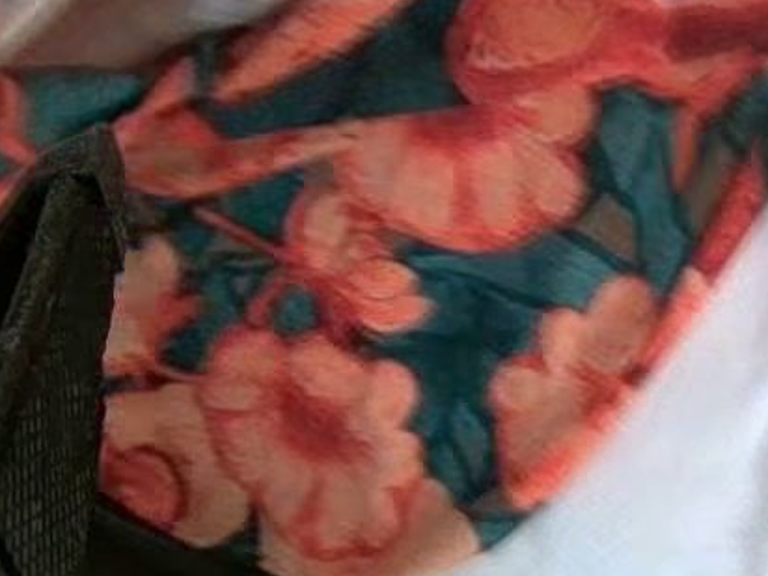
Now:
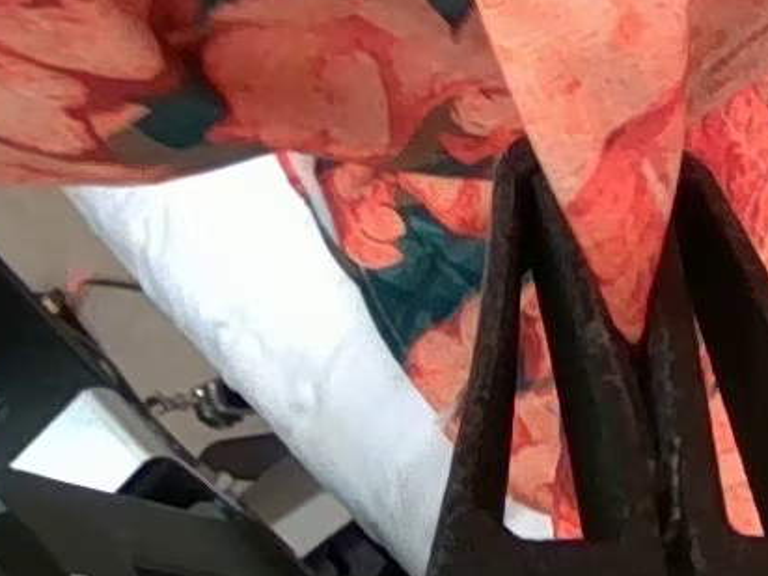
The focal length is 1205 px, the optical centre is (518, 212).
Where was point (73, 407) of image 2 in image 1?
out of view
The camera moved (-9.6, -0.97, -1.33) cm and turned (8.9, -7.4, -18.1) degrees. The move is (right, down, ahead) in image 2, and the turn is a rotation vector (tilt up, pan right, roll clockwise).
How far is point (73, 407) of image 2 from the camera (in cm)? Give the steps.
Same point in image 1: out of view, so can't triangulate
Depth by eye ~ 62.3 cm
